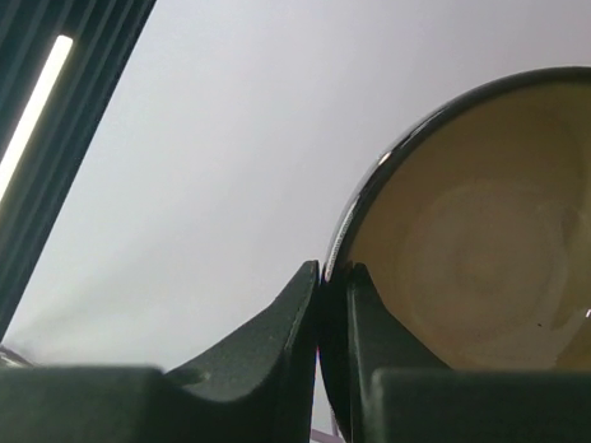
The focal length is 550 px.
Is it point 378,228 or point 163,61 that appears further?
point 163,61

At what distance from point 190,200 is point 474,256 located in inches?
30.67

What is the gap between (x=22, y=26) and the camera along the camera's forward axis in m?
2.235

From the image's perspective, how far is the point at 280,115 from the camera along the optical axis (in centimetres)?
86.4

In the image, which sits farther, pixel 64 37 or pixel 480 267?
pixel 64 37

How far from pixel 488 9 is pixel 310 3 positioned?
0.273m

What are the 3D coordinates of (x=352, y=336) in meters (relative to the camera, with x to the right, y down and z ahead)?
(0.010, 0.020, 0.095)

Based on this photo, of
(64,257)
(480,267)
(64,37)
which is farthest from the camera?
(64,37)

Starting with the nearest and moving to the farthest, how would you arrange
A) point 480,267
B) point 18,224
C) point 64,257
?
point 480,267 < point 64,257 < point 18,224

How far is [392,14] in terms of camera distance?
814mm

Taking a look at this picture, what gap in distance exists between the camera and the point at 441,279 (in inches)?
6.31

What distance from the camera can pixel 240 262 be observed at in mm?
906

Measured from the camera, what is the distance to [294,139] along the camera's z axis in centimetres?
86.5

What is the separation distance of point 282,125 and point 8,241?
2.411 metres

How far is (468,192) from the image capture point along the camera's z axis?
6.04 inches

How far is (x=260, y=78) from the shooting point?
86.1 centimetres

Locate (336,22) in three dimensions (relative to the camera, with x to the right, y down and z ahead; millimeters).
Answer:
(65, -307, 830)

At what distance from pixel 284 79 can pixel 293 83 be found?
0.050 ft

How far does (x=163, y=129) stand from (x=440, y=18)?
46.7cm

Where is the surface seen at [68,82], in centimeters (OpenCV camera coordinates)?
(-104.0, -64.8, 263.3)

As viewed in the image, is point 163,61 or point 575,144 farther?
point 163,61

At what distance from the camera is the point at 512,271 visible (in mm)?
162

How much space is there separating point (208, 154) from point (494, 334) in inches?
30.15
